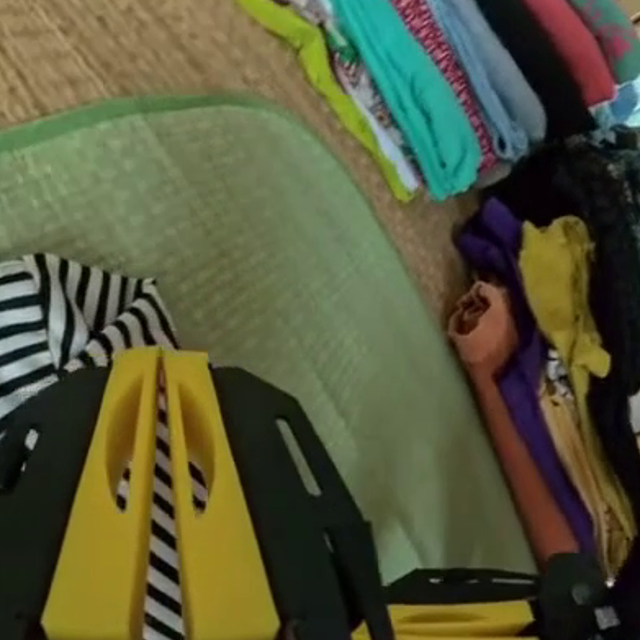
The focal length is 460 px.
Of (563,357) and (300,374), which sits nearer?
(300,374)

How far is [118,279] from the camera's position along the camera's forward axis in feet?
0.60

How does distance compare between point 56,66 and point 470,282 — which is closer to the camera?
point 56,66

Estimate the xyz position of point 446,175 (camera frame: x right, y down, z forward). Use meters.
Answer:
(0.132, -0.142, 0.460)

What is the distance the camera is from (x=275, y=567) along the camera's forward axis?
6.9 centimetres

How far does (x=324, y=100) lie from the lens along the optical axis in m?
0.47

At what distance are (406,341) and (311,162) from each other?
0.534 feet

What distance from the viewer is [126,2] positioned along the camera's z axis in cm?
28.7

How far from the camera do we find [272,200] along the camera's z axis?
1.008 ft

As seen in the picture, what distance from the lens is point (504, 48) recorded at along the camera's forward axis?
68.2cm

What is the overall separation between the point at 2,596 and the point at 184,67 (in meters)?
0.34

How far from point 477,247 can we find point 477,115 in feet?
0.92

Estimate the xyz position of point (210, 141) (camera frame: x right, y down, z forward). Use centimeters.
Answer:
(-6.4, -11.6, 28.1)

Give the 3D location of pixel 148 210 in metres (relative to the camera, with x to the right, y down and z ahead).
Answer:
(-0.083, -0.057, 0.217)

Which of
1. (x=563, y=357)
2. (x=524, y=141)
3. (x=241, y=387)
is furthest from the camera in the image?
(x=524, y=141)

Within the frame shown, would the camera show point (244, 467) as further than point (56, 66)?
No

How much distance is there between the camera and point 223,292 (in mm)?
238

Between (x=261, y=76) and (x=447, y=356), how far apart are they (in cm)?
30.3

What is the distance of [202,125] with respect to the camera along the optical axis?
28.2cm

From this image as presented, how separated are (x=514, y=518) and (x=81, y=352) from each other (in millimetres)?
492

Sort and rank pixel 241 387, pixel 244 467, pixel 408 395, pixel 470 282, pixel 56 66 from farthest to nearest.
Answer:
1. pixel 470 282
2. pixel 408 395
3. pixel 56 66
4. pixel 241 387
5. pixel 244 467

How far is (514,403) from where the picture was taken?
418 mm

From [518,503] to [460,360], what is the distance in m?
0.17
